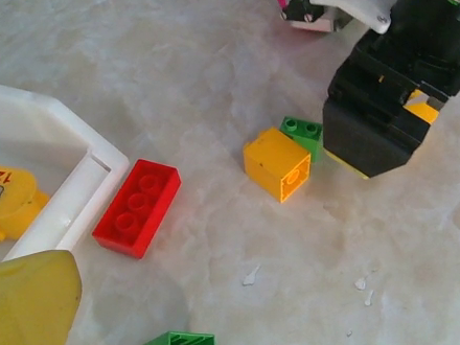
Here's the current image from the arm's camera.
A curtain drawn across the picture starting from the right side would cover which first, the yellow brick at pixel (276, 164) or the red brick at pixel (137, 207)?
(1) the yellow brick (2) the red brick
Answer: 1
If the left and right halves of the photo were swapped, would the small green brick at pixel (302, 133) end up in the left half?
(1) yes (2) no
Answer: 1
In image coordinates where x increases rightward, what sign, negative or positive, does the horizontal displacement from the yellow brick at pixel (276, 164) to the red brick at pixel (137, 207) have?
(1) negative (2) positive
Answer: 1
